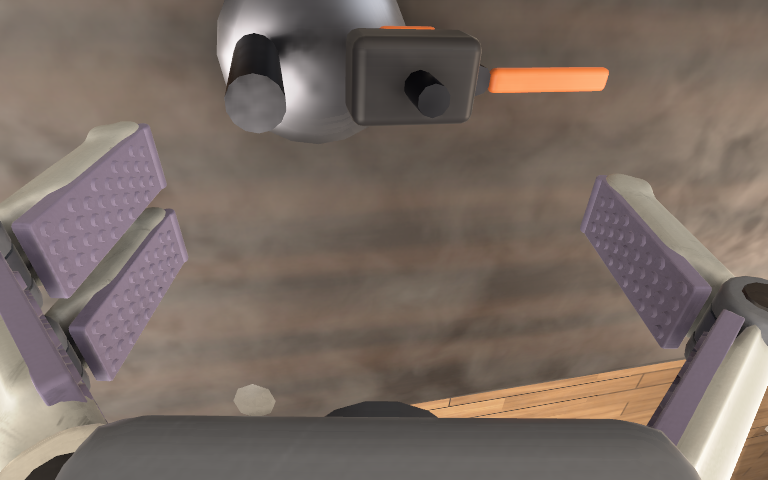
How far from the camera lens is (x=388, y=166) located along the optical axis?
214 millimetres

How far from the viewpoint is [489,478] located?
0.02 meters

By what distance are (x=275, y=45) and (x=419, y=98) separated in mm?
67

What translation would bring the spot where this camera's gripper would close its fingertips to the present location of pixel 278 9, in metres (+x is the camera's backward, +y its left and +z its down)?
(-0.027, 0.036, -0.068)

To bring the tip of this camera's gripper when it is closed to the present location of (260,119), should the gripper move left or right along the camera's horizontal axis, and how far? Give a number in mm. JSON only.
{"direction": "left", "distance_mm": 33}

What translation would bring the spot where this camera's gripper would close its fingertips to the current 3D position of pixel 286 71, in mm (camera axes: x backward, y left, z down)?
(-39, 35, -51)

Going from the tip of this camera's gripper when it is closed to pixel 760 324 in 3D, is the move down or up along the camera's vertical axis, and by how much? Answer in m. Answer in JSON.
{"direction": "down", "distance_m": 0.027}

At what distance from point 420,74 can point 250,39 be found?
60mm

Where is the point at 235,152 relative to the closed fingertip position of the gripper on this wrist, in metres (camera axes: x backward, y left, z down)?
(-0.061, 0.062, -0.025)

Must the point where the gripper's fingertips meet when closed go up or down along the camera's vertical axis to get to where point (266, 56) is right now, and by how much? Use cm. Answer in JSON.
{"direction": "up", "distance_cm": 4.3}

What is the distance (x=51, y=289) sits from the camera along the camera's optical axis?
0.09 m

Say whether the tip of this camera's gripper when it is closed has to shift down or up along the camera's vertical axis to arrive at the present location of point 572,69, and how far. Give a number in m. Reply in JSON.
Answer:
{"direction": "up", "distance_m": 0.047}

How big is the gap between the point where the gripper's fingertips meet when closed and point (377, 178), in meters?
0.09

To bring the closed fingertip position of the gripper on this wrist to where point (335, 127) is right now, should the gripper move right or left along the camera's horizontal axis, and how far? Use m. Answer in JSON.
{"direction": "left", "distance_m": 0.019}

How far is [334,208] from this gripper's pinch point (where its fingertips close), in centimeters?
9.0

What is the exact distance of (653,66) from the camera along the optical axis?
0.707 ft

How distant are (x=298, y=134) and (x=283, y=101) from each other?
0.06 metres

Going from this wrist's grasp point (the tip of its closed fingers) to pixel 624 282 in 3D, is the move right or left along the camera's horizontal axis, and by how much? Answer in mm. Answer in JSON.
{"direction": "right", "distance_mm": 60}

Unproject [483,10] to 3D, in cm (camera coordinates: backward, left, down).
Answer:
(-18.4, -4.0, -9.3)

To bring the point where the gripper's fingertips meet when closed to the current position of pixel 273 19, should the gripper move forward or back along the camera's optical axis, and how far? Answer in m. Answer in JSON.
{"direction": "forward", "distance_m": 0.028}
